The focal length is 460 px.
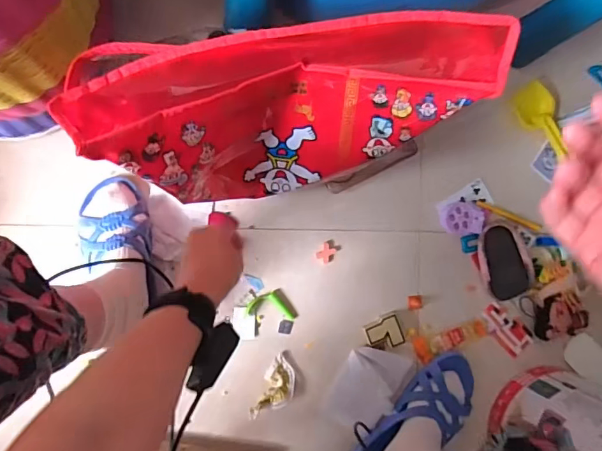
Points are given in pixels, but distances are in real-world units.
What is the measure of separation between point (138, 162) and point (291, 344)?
0.391 meters

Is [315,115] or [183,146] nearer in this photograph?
[183,146]

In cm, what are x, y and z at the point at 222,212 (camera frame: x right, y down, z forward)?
(-12.0, -2.0, 70.2)

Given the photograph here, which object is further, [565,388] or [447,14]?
[565,388]

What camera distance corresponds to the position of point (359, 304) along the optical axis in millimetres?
744

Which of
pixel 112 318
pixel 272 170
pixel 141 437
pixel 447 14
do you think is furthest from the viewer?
pixel 272 170

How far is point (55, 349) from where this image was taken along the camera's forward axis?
0.411m

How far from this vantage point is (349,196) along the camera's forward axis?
2.395 ft

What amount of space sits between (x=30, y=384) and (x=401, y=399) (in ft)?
1.805

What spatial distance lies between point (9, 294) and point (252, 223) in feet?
1.196

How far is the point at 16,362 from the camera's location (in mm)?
342

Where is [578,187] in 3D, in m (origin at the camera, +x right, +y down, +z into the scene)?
(0.164, -0.023, 0.271)

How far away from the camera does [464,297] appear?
772 millimetres

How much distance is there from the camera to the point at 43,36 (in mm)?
438

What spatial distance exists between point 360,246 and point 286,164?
21.0 cm

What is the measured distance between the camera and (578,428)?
623mm

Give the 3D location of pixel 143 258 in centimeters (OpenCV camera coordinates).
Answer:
(-21.7, 4.5, 63.1)

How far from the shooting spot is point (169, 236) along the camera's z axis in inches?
26.68

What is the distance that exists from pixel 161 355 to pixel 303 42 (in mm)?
333

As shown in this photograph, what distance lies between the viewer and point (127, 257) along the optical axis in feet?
2.001

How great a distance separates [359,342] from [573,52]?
2.508ft

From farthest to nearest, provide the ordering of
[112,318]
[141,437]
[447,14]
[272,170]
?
1. [272,170]
2. [112,318]
3. [447,14]
4. [141,437]
